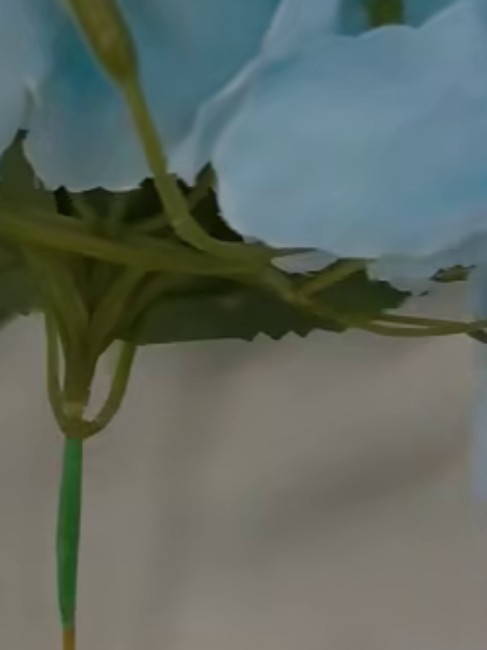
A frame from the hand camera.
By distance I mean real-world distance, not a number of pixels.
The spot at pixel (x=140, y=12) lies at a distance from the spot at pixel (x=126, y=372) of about 9.3 cm.
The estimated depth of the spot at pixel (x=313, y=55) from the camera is 6.4 cm.
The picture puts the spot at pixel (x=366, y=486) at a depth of 17.1 cm.
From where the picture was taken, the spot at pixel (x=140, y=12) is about 6.8 cm away.
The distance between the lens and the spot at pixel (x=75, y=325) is 12.3 cm.
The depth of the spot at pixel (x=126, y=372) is 15.2 cm.
